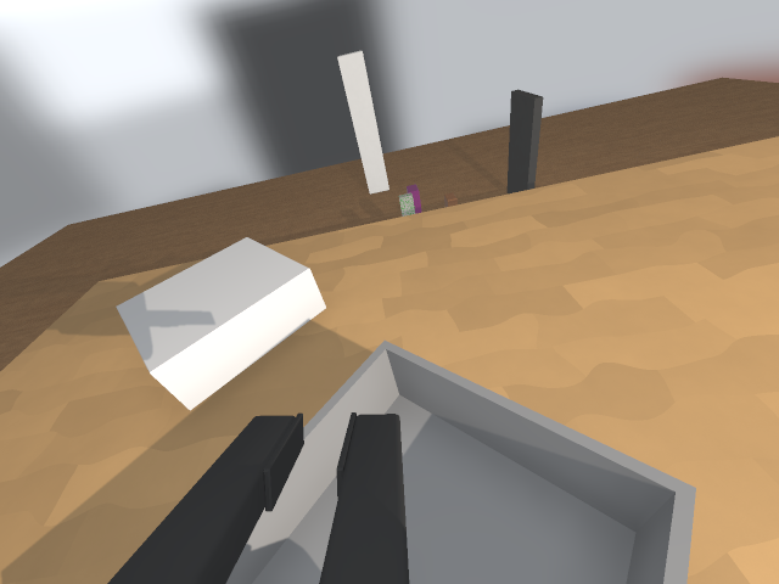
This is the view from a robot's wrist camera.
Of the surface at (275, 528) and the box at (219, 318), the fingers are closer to the surface at (275, 528).
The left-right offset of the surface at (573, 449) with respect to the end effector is 0.132 m right.
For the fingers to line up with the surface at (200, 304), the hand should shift 0.213 m left.
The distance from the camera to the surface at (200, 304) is 0.389 m.
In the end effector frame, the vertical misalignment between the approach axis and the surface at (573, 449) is 0.061 m down.
